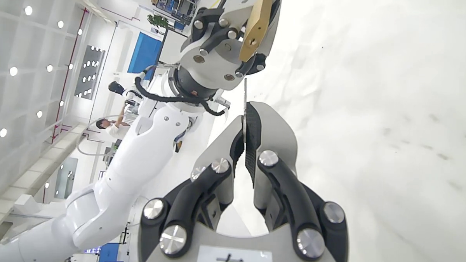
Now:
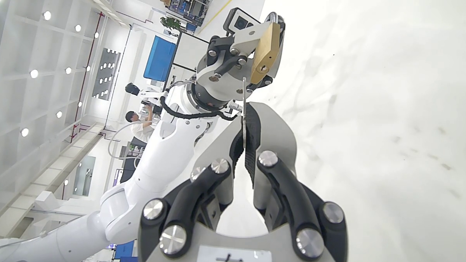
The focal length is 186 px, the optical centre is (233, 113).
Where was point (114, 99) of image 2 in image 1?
[98, 99]
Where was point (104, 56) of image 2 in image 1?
[88, 54]
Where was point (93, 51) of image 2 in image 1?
[76, 48]
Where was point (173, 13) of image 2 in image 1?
[160, 11]
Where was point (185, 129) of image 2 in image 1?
[163, 126]
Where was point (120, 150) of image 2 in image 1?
[104, 151]
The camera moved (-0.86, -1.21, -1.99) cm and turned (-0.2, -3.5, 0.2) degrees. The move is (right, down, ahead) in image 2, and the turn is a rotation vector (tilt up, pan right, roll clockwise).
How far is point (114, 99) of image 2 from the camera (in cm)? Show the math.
In image 1: (98, 99)
Lens distortion: too large to triangulate
Depth ≈ 625.4 cm
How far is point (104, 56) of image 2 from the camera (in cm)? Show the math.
In image 1: (88, 54)
Lens distortion: too large to triangulate
Depth ≈ 610.2 cm
